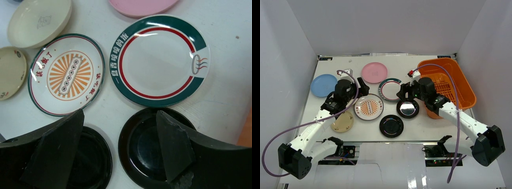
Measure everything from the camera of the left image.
[request] Edge to edge, how wide is the teal-rimmed plate at column 159, row 60? Report lengths in m. Answer in JSON.
[reply] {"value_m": 0.19}
[request] Range to the teal-rimmed plate at column 159, row 60? Report lengths in m. Answer in JSON.
[reply] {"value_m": 0.33}
